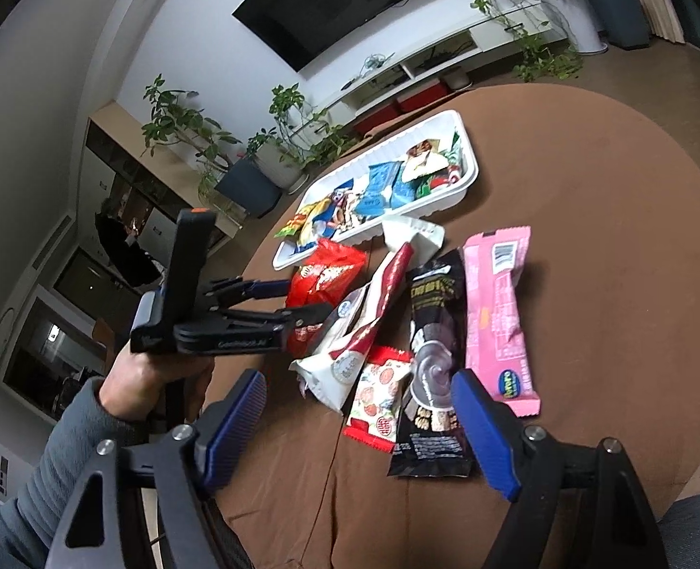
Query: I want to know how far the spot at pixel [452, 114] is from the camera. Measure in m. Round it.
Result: It's about 0.32 metres away.
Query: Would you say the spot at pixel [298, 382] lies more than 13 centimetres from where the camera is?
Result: yes
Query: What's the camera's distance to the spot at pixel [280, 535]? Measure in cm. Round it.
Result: Roughly 17 centimetres from the viewpoint.
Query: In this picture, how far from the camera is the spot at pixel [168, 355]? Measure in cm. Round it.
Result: Looks like 19 centimetres.
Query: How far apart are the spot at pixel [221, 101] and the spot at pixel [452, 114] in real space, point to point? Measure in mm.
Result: It's about 2484 millimetres.
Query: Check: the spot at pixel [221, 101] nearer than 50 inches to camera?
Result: no
